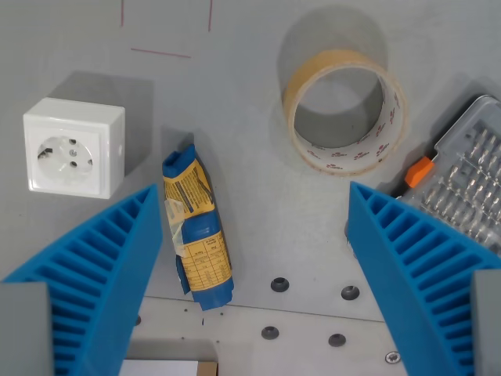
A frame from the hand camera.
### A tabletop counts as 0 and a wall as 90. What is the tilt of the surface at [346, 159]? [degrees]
approx. 90°

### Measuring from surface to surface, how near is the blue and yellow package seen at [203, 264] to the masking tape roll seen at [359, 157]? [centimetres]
approx. 8 centimeters

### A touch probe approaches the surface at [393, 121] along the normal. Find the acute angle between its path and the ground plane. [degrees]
approx. 2°

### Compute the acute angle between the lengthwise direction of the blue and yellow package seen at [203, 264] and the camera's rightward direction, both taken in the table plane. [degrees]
approx. 79°

